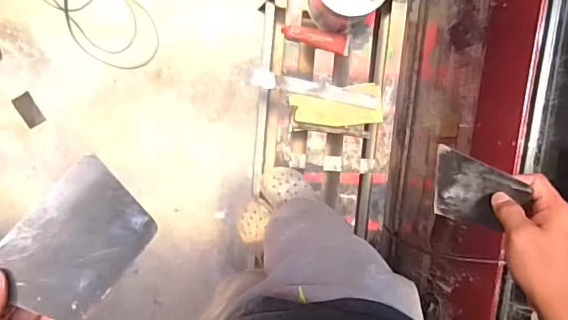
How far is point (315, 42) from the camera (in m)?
1.211
